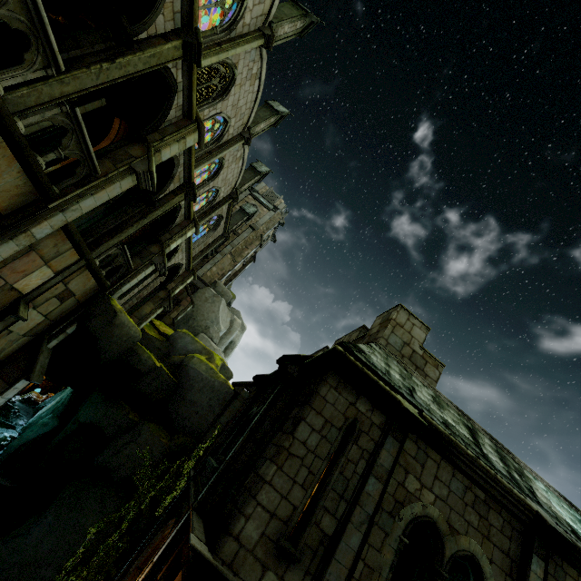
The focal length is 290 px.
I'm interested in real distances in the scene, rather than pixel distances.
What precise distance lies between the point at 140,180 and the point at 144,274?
611cm

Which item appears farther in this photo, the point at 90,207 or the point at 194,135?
the point at 194,135

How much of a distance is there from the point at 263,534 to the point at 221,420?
10.1 metres

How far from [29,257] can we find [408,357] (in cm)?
1192

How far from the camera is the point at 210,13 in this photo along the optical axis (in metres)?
13.8

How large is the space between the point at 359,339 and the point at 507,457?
5286 millimetres

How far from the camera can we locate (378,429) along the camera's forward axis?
6324mm

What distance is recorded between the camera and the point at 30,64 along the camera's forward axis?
5.65 m

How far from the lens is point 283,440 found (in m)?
5.76

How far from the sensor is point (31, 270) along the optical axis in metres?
9.11

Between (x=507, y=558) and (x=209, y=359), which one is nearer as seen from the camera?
(x=507, y=558)

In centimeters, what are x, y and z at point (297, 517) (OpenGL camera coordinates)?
(12, -408, -521)

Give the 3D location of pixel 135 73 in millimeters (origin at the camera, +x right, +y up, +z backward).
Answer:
(-3969, 5575, -7449)

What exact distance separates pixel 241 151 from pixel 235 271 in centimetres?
1852

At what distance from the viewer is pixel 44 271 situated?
962cm

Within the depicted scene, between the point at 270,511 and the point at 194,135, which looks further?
the point at 194,135

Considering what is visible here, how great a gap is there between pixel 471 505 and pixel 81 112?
15526 mm

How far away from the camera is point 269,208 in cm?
3725

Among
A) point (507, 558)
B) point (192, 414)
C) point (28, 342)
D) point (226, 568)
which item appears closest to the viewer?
point (226, 568)

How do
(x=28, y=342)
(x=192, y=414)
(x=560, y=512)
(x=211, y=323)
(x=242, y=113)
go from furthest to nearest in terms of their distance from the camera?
(x=211, y=323)
(x=242, y=113)
(x=192, y=414)
(x=28, y=342)
(x=560, y=512)

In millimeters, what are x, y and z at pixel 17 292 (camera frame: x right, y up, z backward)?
(-8723, -73, -9289)

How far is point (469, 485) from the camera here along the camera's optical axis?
6.32 m

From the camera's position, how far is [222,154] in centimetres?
1888
